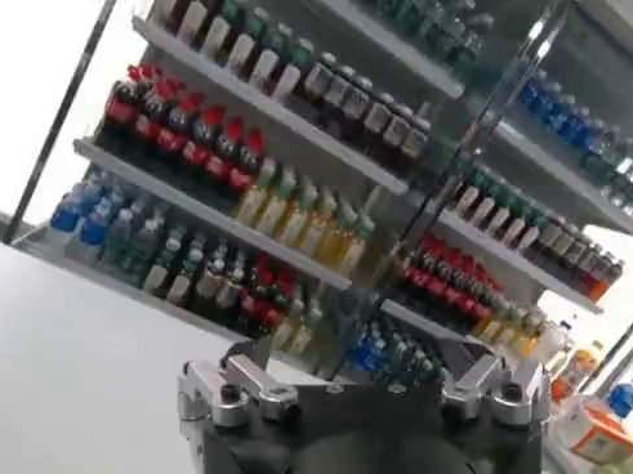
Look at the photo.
**distance camera the surface at column 506, row 43**
about 4.1 ft

**The surface at column 420, row 161 or the surface at column 524, row 352, which one's closer?**
the surface at column 420, row 161

**Estimate the distance between the camera and the surface at column 338, row 376.**
about 4.8 ft

**Which is nearer to the camera, would you say: the surface at column 201, row 32 or the surface at column 611, row 76?**
the surface at column 201, row 32

